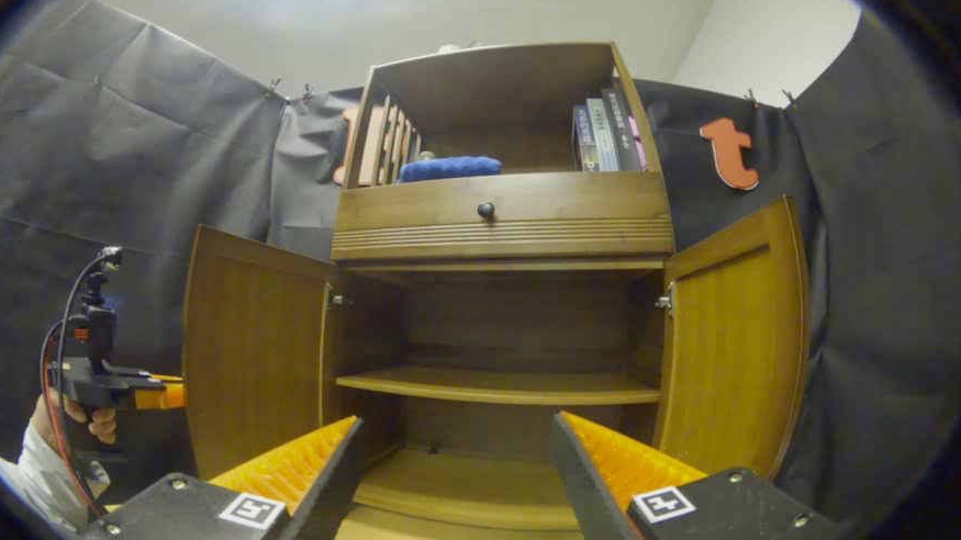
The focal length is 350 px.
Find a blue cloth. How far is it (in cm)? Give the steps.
Position in the image: (449, 166)
Edges: (400, 172), (500, 163)
Apparent size = √((500 - 400)² + (172 - 163)²) = 100 px
Real size ≈ 19.2 cm
Depth = focal length · real size / apparent size = 350 · 19.2 / 100 = 67.2 cm
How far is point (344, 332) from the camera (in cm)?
65.7
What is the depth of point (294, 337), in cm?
52.3
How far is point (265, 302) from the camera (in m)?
0.46
